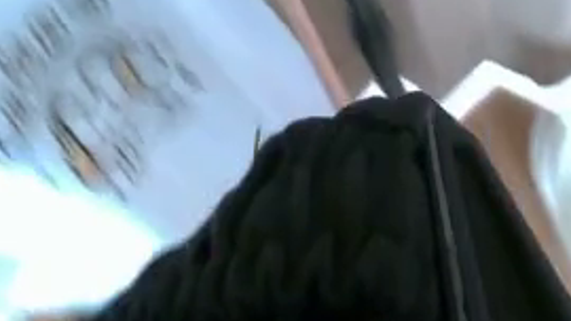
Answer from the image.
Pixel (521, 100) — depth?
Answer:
approximately 133.4cm
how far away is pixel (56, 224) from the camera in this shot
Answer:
approximately 71.5cm
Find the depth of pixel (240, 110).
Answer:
approximately 84.7cm
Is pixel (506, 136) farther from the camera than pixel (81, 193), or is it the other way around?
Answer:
pixel (506, 136)
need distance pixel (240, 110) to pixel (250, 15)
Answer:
approximately 14.1cm
